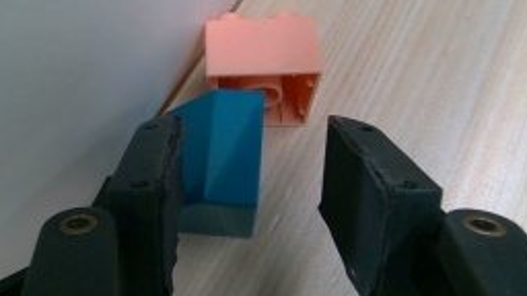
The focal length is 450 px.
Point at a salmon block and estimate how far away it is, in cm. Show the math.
Position in the image: (266, 75)
Endpoints: (206, 68), (322, 68)
Apparent size = 322 - 206 = 116 px
Real size ≈ 3.2 cm
Distance = focal length × real size / apparent size = 450 × 3.2 / 116 = 12.4 cm
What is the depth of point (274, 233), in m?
0.133
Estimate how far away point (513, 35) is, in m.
0.162
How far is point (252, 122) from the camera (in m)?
0.115
